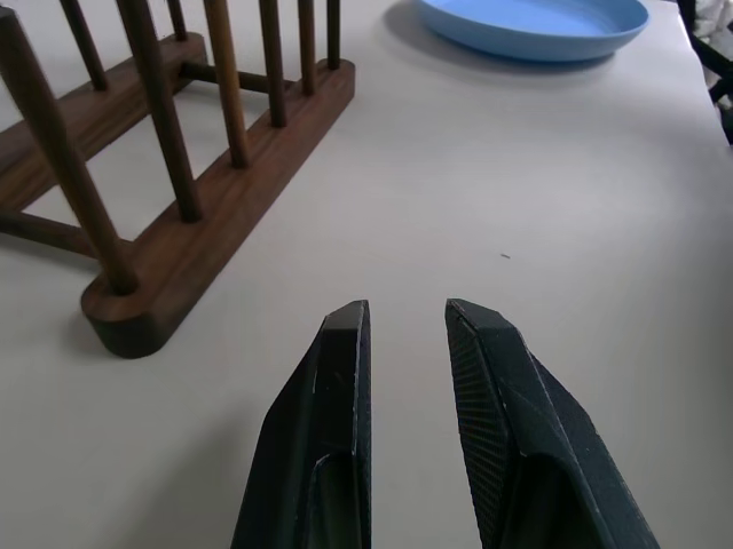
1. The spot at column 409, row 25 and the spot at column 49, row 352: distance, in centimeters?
About 34.9 cm
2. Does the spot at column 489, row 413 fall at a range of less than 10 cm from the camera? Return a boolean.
True
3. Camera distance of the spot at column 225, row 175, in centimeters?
About 18.8 cm
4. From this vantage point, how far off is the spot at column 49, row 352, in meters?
About 0.150 m
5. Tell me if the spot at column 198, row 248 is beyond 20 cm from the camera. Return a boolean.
False
